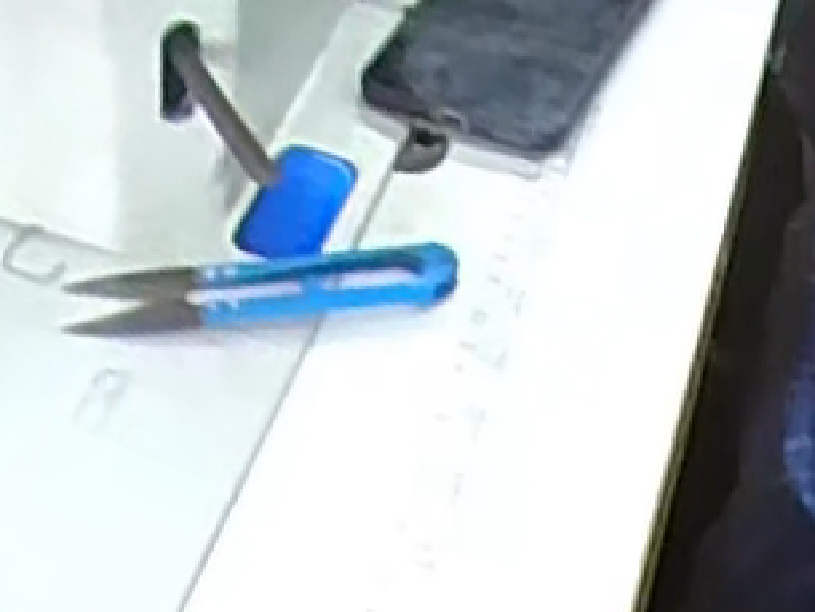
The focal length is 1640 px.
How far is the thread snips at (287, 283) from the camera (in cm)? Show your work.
Edge pixels: (75, 322), (456, 285)
Real span ≈ 12.0 cm
Apparent span = √((456 - 75)² + (322 - 285)²) = 383 px
Depth = focal length · real span / apparent span = 1640 · 12.0 / 383 = 51.4 cm
